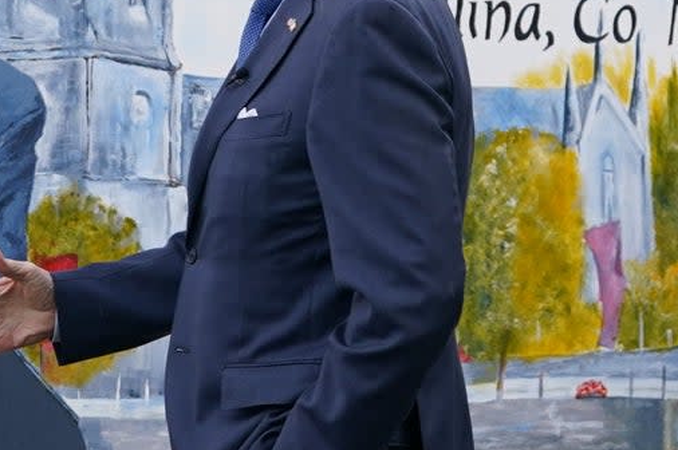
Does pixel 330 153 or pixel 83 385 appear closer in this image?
pixel 330 153

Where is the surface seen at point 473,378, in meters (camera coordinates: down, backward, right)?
(0.30, -8.18, 0.27)

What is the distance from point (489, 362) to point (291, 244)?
294 centimetres

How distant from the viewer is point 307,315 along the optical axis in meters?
5.26

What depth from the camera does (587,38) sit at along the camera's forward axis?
8.28 m

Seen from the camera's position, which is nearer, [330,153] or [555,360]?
[330,153]

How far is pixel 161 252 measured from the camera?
6271 millimetres

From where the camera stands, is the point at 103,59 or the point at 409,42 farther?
the point at 103,59

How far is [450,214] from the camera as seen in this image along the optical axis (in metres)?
5.11

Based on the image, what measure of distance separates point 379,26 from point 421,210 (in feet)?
0.90

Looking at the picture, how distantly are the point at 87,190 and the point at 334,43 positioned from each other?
9.15ft

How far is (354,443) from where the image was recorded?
16.4 ft

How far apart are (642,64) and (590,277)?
1.45 feet

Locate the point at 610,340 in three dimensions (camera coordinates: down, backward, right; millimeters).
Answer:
(232, -8285, 543)

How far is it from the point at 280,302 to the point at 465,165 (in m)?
0.42

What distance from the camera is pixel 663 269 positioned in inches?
327

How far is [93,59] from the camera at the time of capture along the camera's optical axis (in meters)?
7.93

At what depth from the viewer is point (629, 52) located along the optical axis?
830cm

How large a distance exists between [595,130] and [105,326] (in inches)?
89.3

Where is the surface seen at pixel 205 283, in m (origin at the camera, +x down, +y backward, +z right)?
(0.08, -5.41, -0.17)

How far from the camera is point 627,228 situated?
831 cm
